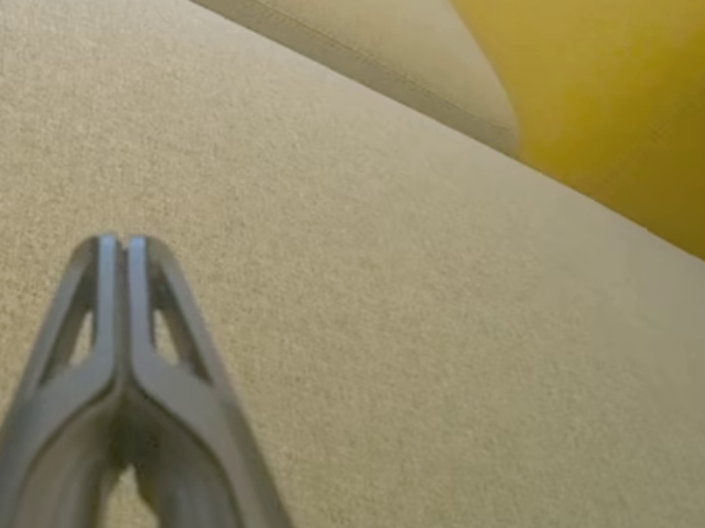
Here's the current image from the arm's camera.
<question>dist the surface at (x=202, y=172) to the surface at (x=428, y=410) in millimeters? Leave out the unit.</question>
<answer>124</answer>
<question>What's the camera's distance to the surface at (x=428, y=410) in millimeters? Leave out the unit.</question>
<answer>318</answer>
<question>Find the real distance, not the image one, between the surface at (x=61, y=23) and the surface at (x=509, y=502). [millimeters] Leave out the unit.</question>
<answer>266</answer>
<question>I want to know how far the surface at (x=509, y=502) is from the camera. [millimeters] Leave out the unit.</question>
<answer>314</answer>
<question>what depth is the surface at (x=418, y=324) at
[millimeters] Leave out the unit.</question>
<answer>350</answer>
